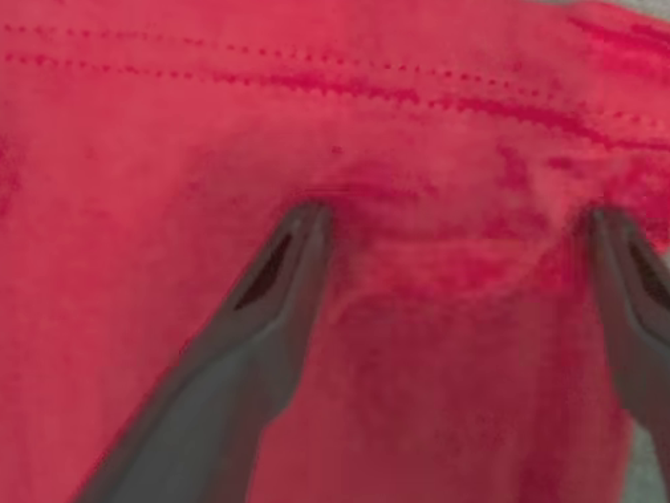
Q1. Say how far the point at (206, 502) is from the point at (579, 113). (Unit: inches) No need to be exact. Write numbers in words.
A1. Three inches.

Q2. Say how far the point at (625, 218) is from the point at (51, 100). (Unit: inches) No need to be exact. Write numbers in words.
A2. Four inches.

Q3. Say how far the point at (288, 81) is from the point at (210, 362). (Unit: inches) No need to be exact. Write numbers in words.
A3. Two inches.

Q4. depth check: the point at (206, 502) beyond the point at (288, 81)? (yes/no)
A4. No.

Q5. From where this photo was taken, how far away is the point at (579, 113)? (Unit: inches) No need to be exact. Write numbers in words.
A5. Four inches.

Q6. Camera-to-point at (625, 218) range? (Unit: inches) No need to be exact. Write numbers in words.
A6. Four inches.

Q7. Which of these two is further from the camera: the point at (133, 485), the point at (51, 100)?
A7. The point at (51, 100).

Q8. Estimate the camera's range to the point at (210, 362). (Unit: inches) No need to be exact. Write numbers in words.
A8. Three inches.

